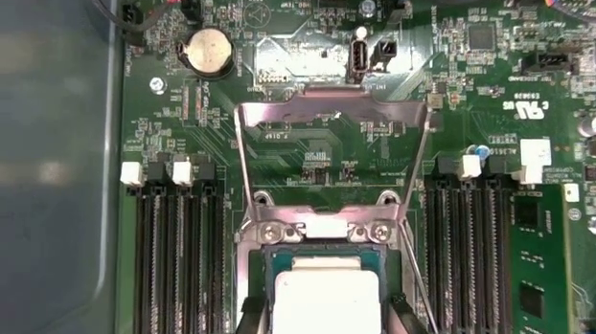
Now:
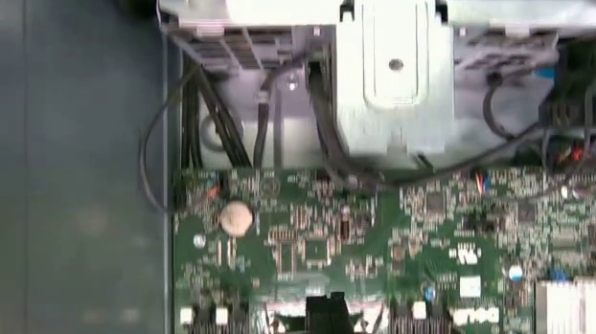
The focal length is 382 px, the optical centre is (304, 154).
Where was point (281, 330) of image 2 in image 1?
[269, 210]
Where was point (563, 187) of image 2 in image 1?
out of view
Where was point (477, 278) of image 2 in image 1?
[545, 140]
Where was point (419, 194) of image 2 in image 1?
[458, 25]
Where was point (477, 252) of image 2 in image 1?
[543, 104]
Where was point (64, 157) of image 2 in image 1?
out of view
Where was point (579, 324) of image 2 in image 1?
out of view
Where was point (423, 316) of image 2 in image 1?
[476, 172]
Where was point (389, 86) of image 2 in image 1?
out of view
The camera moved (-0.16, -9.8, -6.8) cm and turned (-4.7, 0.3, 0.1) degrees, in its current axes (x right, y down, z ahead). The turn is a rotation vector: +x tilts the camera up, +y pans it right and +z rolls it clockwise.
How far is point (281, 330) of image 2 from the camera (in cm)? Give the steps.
Match in image 1: (269, 210)
Lens distortion: small
Without the rotation = (269, 210) rotated by (4.7, -0.3, -0.1) degrees = (267, 178)
Parallax in y = 178 − 330 = -152 px
Pixels from centre = 178 − 154 = 24 px
Depth = (focal length × move down − pixels from centre × move ahead) / parallax = (382 × (-9.8) − 24 × (-6.8)) / (-152) = (-3743.6 − (-163.2)) / (-152) = -3580.4 / (-152) = 23.6 cm
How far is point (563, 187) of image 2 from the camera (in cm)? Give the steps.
Match in image 1: out of view, so can't triangulate
Estimated depth ≈ 23.7 cm
